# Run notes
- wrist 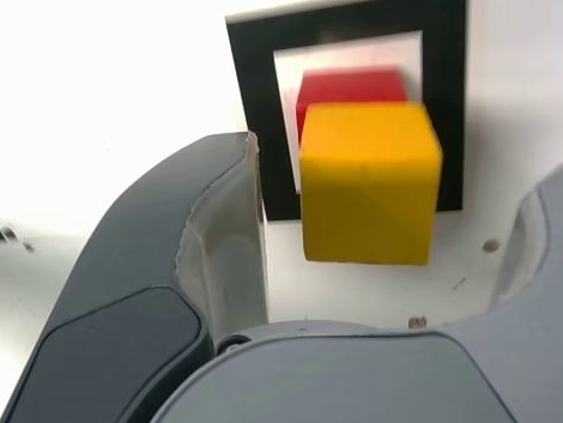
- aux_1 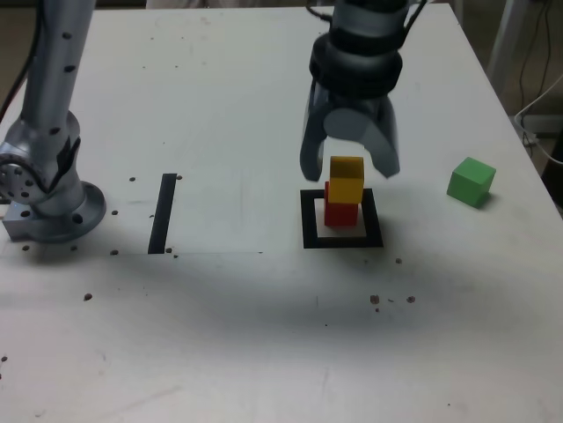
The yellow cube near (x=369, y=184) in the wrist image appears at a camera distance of 14.2 centimeters.
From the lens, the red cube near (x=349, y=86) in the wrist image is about 18.5 centimeters away.
